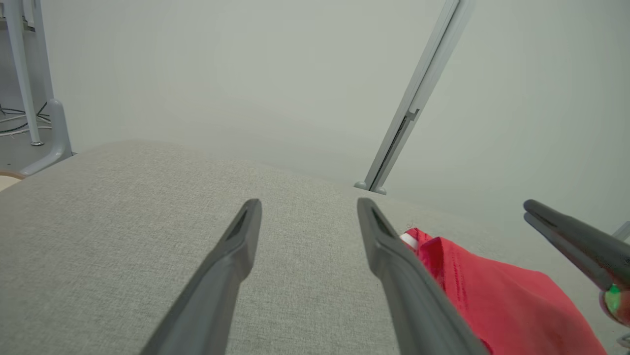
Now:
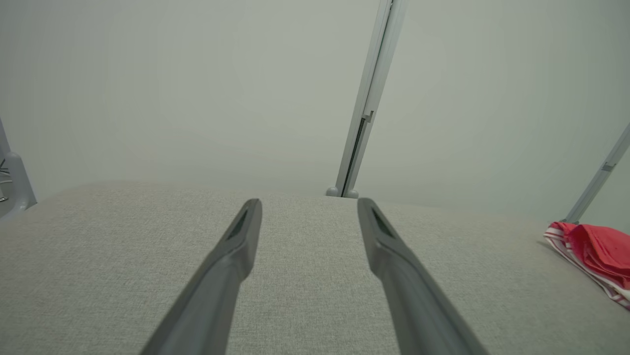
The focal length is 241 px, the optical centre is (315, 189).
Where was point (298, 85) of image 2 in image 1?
[346, 71]
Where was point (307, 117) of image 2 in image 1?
[350, 106]
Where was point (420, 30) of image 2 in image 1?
[484, 31]
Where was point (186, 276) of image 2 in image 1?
hidden
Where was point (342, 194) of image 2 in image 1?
[370, 189]
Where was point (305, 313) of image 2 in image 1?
[353, 306]
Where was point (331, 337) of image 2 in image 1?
[380, 335]
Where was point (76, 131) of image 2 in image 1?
[120, 87]
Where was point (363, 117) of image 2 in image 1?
[407, 115]
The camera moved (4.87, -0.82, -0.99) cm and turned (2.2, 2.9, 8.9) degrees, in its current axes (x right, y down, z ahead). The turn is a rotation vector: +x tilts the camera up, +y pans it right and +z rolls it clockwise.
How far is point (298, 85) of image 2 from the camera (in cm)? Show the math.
Same point in image 1: (346, 71)
Lens distortion: small
With the camera's turn undone = (346, 71) rotated by (-2.2, -2.9, -8.9) degrees = (316, 80)
Disparity in x = 316 - 298 = 18 px
Pixels from centre = 316 - 315 = 1 px
Depth = (focal length × move right - pixels from centre × move ahead) / disparity = (241 × 4.87 - 1 × (-0.99)) / 18 = (1173.67 - (-0.99)) / 18 = 1174.66 / 18 = 65.3 cm
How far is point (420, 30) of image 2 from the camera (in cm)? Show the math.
Same point in image 1: (484, 31)
Lens distortion: too large to triangulate
Estimated depth ≈ 62.0 cm
